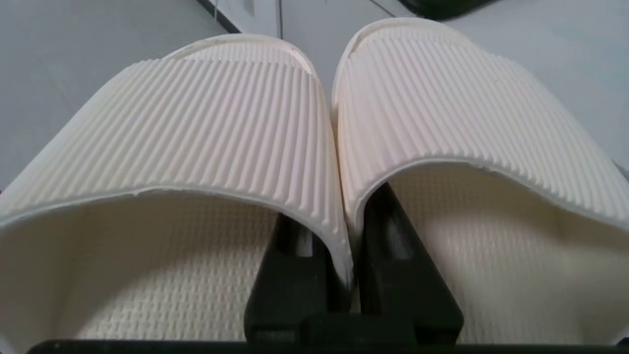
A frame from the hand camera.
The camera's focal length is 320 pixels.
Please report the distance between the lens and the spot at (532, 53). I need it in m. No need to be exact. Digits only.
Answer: 0.32
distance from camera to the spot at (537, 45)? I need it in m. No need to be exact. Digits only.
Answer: 0.32
